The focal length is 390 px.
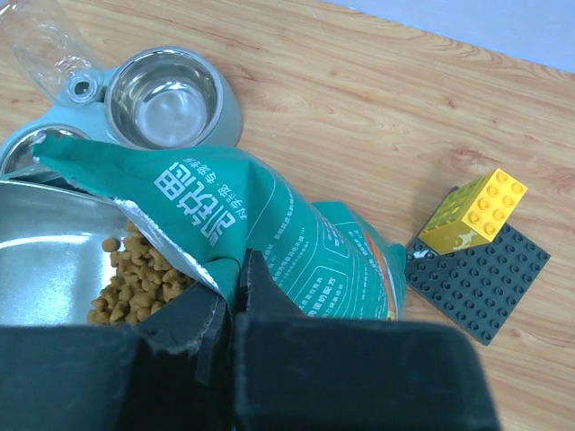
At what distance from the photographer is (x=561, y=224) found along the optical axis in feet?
1.566

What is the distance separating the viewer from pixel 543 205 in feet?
1.577

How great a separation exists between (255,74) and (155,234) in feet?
1.388

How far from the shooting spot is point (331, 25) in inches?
20.10

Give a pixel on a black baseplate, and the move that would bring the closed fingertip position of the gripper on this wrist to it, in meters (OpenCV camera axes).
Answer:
[485,288], offset (0.238, 0.064, 0.300)

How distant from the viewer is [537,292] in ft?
1.510

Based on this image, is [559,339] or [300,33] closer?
[559,339]

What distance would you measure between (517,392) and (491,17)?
0.425 m

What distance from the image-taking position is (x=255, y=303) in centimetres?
9.0

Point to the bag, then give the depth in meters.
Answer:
(296, 247), 0.165 meters

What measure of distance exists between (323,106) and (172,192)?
39.3 cm

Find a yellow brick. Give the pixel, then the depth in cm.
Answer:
(474,209), 36.1 cm

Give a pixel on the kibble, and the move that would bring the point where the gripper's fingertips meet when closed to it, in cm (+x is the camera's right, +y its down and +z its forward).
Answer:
(137,285), offset (-3.7, 1.0, -0.7)

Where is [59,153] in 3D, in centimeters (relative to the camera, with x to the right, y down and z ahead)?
(-7.8, -2.1, 12.4)

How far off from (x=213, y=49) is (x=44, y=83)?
0.214 m

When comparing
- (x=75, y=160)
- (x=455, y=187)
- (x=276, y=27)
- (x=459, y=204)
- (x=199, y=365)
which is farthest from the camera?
(x=276, y=27)

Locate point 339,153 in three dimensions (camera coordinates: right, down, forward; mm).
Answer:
(62, -76, 478)

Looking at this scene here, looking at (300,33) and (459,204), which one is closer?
(459,204)

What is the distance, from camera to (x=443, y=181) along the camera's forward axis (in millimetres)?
479

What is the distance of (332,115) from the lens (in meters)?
0.487

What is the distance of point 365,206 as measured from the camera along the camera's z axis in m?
0.467

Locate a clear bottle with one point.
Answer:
[32,35]

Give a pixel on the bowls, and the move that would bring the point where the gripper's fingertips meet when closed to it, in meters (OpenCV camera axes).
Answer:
(171, 93), offset (-0.123, -0.167, 0.313)
